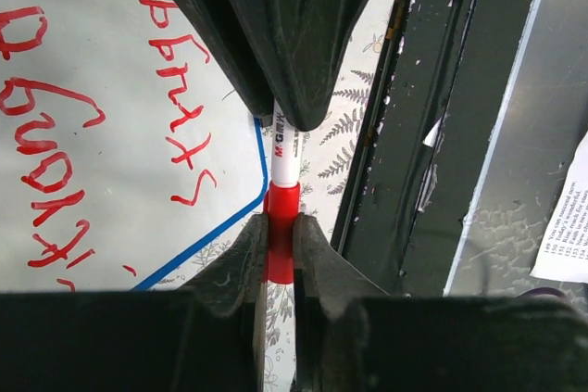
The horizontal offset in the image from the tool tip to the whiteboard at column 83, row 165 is 9 cm to the left.
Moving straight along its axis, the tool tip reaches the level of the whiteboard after 4 cm.
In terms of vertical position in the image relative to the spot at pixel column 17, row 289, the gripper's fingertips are further up.
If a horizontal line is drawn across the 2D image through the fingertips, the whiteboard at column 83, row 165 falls above it.
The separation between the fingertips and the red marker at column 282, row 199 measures 2 cm.
